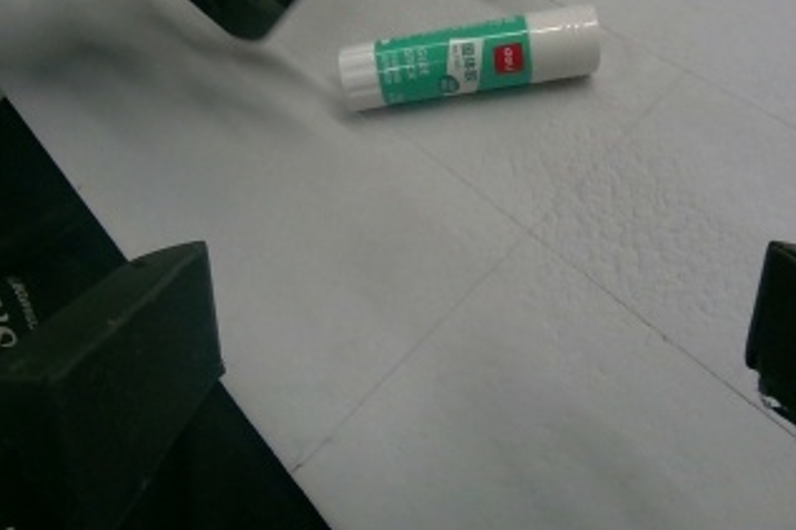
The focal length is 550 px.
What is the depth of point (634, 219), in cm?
18.5
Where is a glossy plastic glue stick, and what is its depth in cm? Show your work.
Pixel: (536, 46)
Edges: (343, 77), (599, 37)
Size in the image = sqrt((599 - 343)^2 + (77 - 37)^2) = 259 px
True size: about 9.7 cm
Depth = focal length * true size / size in the image = 550 * 9.7 / 259 = 20.6 cm
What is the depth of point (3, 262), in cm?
23.8
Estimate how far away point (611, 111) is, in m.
0.21
